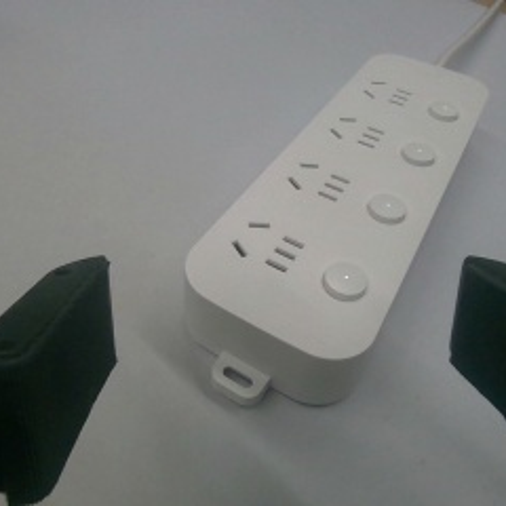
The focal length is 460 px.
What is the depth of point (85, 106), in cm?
26.5
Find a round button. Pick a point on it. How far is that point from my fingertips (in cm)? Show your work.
Where the fingertips would meet: at (267, 279), depth ≈ 11.2 cm
Round button: at (344, 281), depth ≈ 15.0 cm
Ahead = object depth − fingertip depth = 15.0 − 11.2 = 3.8 cm
Right of the fingertips ≈ 2.8 cm
Down from the fingertips ≈ 0.3 cm
Straight-line distance = √(ahead² + right² + down²) = √(3.8² + 2.8² + 0.3²) = 4.7 cm
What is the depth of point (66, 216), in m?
0.207
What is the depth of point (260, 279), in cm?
15.1
